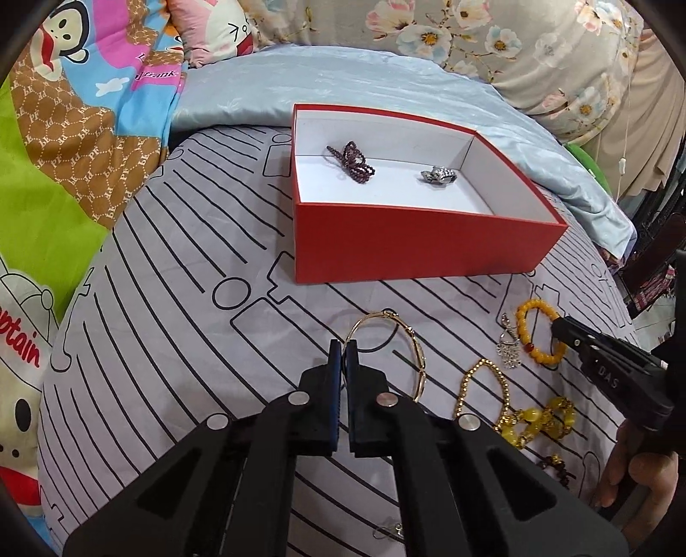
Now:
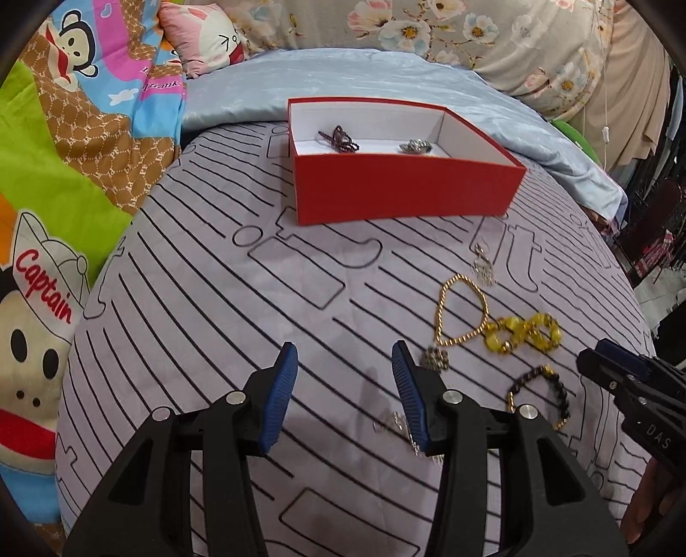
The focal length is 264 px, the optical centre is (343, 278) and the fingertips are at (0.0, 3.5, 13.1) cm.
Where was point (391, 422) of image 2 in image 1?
[392, 530]
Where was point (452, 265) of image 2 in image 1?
[477, 345]
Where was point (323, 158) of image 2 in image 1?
[333, 207]
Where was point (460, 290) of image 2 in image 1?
[483, 378]
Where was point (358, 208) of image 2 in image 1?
[371, 265]
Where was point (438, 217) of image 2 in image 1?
[464, 278]
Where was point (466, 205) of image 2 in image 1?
[496, 263]
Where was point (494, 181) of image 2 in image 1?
[533, 239]
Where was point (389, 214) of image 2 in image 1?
[409, 273]
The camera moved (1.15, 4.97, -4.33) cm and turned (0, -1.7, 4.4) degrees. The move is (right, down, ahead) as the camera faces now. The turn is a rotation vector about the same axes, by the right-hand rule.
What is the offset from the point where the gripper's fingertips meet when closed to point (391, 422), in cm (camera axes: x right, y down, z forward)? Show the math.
In image 1: (392, 530)
Lens distortion: too large to triangulate
Depth ≈ 13.2 cm
Right of the camera ≈ 2.7 cm
Down from the camera ≈ 8.2 cm
Offset = (right, down, depth) - fingertips = (2.7, 8.2, 13.2) - (0.0, 3.5, 13.1) = (2.7, 4.7, 0.1) cm
Is that point where the fingertips would close? no
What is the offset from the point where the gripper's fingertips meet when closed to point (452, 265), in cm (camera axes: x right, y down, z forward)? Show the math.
In image 1: (477, 345)
Lens distortion: too large to triangulate
Depth ≈ 20.4 cm
Right of the camera ≈ 9.0 cm
Down from the camera ≈ -1.1 cm
Offset = (right, down, depth) - fingertips = (9.0, -1.1, 20.4) - (0.0, 3.5, 13.1) = (9.0, -4.6, 7.3) cm
Is that point where the fingertips would close? no
